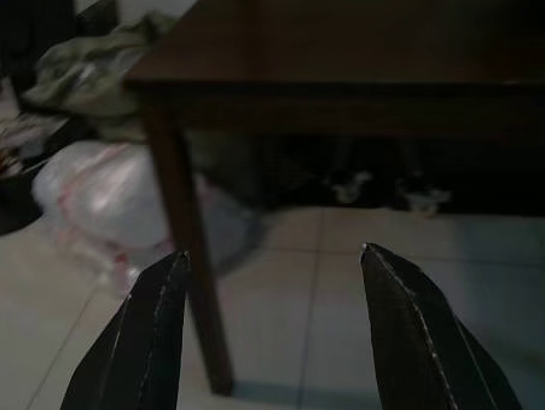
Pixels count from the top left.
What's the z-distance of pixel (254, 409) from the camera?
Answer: Approx. 101.2cm.
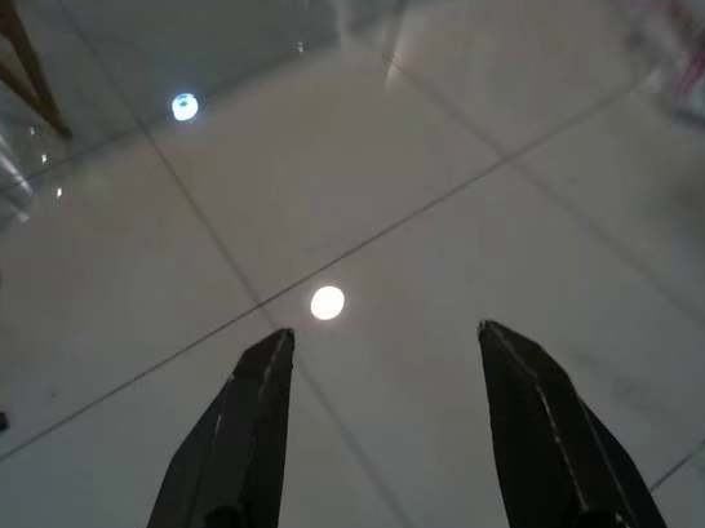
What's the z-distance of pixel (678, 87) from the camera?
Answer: Approx. 103.5cm.
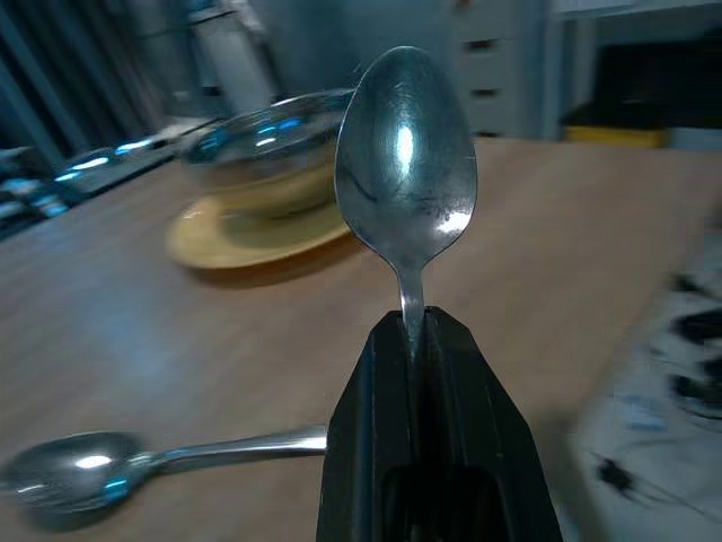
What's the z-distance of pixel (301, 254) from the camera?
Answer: Approx. 31.0cm.
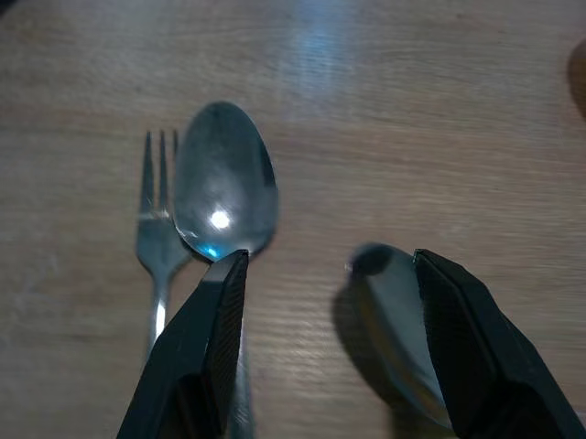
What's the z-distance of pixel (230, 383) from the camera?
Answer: Approx. 8.2cm.
